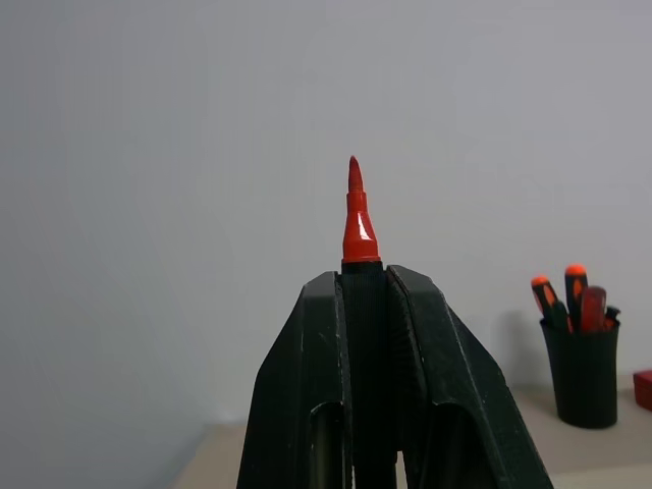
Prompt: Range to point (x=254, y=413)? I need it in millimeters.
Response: 61 millimeters

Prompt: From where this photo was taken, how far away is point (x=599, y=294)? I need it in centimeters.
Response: 44.2 centimeters

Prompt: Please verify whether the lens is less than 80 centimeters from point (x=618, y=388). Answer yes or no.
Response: Yes

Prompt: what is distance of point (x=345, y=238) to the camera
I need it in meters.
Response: 0.100 meters

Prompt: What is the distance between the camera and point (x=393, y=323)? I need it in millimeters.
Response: 82 millimeters

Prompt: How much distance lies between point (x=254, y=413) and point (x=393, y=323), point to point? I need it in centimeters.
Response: 3.4 centimeters

